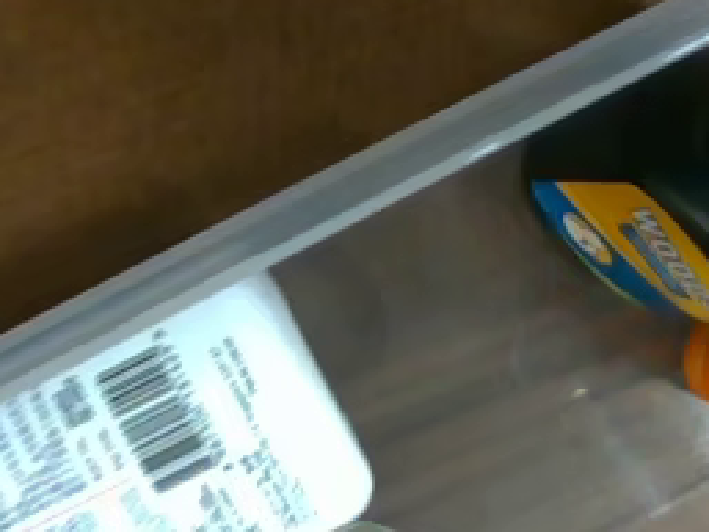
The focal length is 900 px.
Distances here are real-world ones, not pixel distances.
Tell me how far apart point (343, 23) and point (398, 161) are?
0.031 m

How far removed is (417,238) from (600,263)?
0.041 metres

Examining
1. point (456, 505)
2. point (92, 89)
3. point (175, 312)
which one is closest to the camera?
point (175, 312)

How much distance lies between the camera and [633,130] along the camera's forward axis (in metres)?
0.149

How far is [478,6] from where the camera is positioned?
0.654ft

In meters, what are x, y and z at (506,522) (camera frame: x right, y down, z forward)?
(0.038, 0.064, 0.216)

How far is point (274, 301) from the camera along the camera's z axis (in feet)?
0.565

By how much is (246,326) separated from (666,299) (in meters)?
0.080

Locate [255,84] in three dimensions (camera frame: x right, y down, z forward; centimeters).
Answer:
(-2.1, -3.8, 19.5)

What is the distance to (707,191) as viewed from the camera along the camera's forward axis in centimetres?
13.4

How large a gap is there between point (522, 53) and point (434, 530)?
0.113 m

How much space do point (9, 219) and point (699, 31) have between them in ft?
0.516

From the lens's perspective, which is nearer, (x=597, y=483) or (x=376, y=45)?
(x=376, y=45)

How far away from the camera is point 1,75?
188mm

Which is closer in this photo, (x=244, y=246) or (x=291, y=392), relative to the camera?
(x=291, y=392)

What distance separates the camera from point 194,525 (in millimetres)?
171

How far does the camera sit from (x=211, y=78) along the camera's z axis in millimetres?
194

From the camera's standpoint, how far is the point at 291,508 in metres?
0.175

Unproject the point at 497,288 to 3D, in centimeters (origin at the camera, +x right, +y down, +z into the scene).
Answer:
(3.3, 0.5, 20.8)

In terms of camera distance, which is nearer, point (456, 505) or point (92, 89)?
point (92, 89)

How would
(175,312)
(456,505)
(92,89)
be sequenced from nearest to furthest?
1. (175,312)
2. (92,89)
3. (456,505)

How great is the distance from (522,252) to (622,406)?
0.047 meters

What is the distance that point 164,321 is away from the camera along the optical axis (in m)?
0.168
